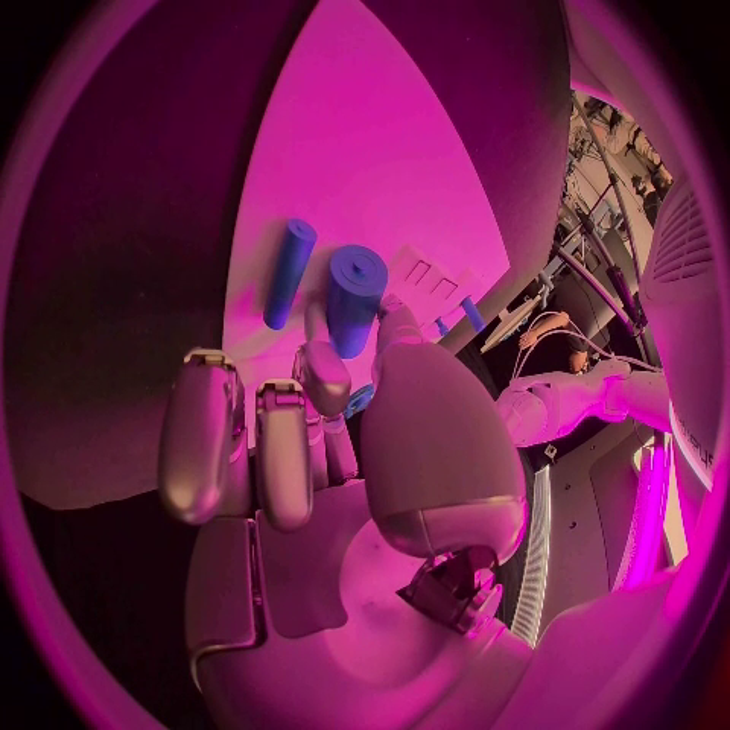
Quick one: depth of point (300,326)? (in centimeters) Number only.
14.2
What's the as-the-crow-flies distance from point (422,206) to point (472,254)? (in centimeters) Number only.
11.5
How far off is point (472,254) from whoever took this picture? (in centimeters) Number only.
19.2
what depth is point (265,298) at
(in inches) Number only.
4.3
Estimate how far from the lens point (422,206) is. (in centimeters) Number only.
11.3
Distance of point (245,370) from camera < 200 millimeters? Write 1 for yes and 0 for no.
1
